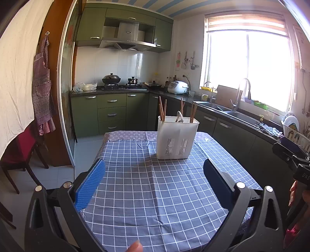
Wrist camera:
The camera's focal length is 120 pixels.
how wide would u say the white holder at (177, 137) is Answer: 14.1 centimetres.
Please identify which of the white holder at (177, 137) and the black pot at (111, 78) is nearest the camera. Answer: The white holder.
